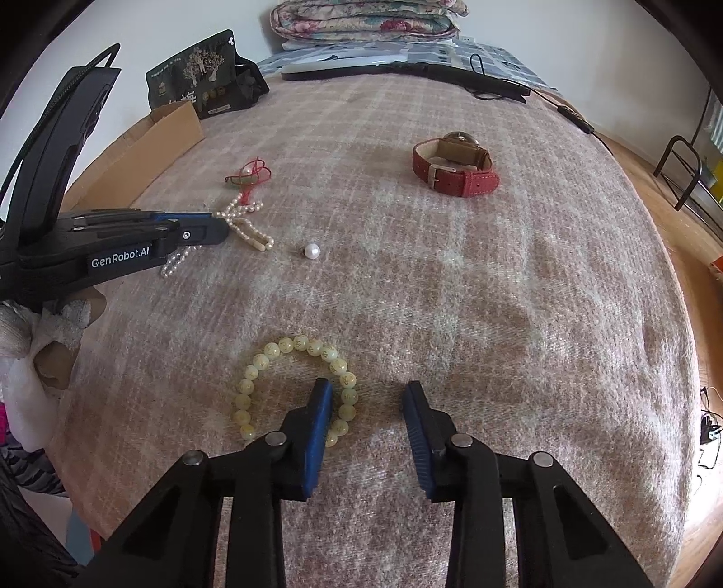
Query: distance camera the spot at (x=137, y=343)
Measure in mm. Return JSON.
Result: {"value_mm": 140}
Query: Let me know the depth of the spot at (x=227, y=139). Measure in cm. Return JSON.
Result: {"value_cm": 25.2}
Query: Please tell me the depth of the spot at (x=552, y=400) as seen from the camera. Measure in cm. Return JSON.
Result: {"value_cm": 10.6}
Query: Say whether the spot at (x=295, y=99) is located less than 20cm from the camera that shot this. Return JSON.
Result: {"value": false}
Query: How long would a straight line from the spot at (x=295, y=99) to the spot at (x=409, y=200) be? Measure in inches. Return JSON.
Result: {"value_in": 11.2}
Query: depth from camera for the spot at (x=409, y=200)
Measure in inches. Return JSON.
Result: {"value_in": 6.7}
